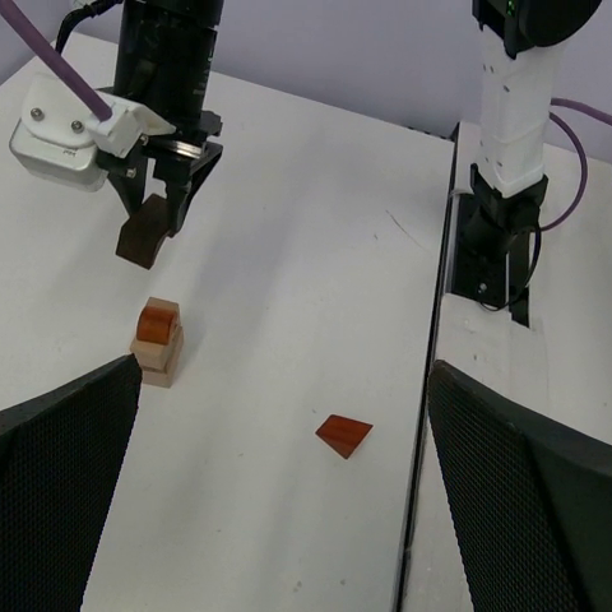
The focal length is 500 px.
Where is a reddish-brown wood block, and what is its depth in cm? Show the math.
Location: (343, 434)
Edge pixels: (327, 417), (359, 443)
Apparent size = √((359 − 327)² + (443 − 417)²) = 41 px
True size ≈ 4.1 cm
Depth = focal length × true size ÷ apparent size = 500 × 4.1 ÷ 41 = 50.0 cm
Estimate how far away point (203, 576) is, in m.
0.42
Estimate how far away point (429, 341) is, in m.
0.60
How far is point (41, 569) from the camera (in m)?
0.10
